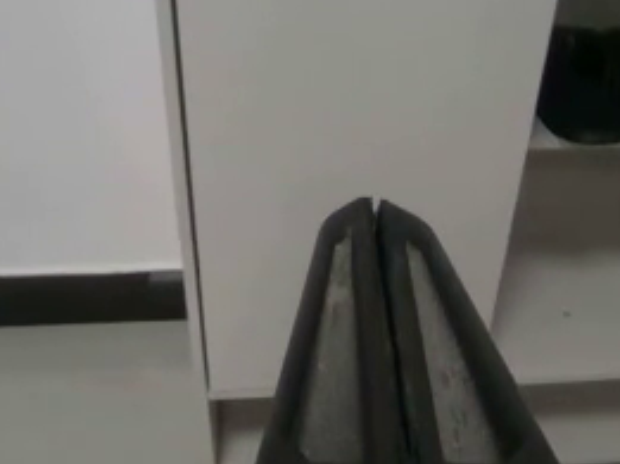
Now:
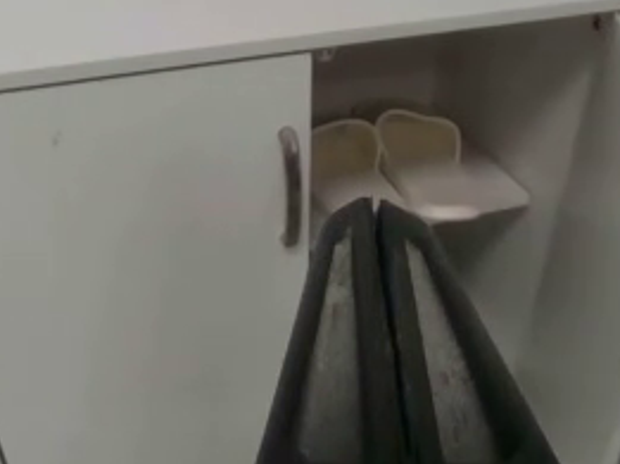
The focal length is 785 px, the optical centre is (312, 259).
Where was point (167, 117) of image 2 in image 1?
out of view
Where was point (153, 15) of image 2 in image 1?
out of view
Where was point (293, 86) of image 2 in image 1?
out of view
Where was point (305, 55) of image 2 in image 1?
out of view
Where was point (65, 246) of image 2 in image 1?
out of view
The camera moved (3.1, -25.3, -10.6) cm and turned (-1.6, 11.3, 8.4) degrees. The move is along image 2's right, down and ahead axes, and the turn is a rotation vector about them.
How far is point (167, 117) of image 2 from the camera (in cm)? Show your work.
Same point in image 1: out of view, so can't triangulate
Depth ≈ 40.5 cm
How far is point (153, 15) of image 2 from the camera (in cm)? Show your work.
Same point in image 1: out of view, so can't triangulate
Depth ≈ 42.3 cm
